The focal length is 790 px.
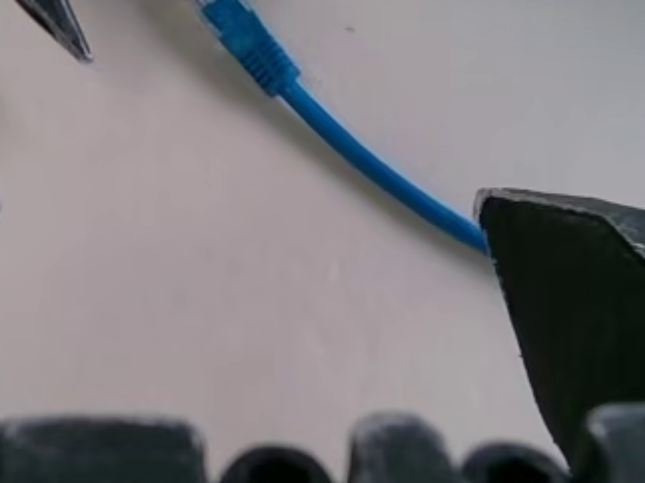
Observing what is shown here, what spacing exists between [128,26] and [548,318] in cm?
14.1

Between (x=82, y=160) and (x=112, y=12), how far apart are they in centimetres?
4.3

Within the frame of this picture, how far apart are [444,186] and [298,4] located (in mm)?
60

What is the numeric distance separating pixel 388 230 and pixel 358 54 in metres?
0.046

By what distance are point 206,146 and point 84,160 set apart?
1.15 inches

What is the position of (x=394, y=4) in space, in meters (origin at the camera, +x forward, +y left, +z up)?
(0.203, -0.018, 0.060)

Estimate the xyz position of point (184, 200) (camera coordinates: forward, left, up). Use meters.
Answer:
(0.181, 0.032, 0.010)

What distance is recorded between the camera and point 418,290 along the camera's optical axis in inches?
7.06

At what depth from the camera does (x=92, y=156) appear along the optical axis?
18.3 centimetres

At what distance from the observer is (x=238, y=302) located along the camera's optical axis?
17.4 cm

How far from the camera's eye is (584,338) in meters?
0.085

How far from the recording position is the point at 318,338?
17.3 cm

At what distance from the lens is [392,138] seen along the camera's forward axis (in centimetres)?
19.1

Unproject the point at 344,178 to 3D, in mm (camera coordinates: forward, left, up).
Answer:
(188, -5, 15)

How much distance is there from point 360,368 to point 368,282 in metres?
0.019

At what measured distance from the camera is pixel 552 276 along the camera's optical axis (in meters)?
0.091

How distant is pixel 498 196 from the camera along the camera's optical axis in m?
0.102

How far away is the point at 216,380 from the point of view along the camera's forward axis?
167 millimetres
